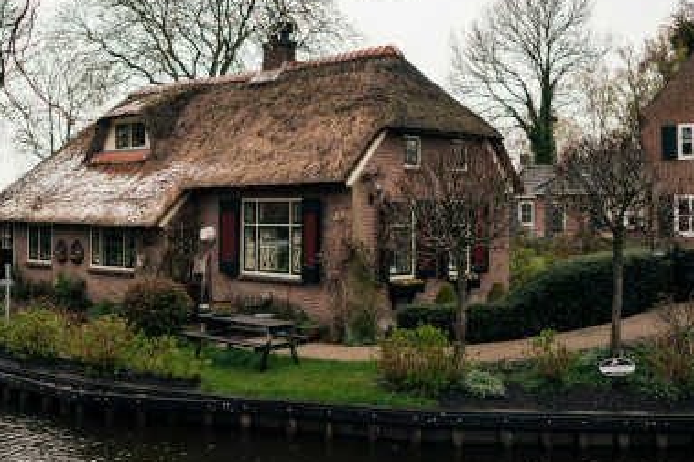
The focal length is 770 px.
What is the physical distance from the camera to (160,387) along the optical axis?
1313 cm

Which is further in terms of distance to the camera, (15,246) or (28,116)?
(15,246)

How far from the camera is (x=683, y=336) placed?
13.8 metres

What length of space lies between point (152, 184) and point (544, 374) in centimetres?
1159

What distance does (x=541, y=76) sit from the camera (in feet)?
131

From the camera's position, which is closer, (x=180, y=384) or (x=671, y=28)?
(x=180, y=384)

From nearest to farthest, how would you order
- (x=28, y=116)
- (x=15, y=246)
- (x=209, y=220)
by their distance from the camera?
(x=28, y=116) → (x=209, y=220) → (x=15, y=246)

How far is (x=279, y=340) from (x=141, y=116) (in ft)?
31.1

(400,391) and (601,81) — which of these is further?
(601,81)

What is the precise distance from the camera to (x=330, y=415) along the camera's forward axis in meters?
12.2

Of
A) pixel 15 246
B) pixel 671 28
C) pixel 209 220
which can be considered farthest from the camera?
pixel 671 28

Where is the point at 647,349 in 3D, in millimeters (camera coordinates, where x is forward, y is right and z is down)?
(14138, 5231, 2043)

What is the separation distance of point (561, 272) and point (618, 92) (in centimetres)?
2710

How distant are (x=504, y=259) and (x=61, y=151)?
15093mm

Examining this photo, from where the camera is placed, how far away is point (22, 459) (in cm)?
1107

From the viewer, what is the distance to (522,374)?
44.5 feet

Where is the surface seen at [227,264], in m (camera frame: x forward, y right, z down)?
(18.70, -2.94, 0.82)

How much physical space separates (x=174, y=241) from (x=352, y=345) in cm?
559

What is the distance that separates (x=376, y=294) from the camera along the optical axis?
56.7ft

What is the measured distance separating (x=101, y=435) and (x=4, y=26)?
33.1ft

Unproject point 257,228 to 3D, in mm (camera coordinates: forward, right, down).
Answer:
(18460, -2192, -79)

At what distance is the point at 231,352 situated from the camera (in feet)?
50.1

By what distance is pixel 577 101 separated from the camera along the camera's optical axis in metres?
41.4
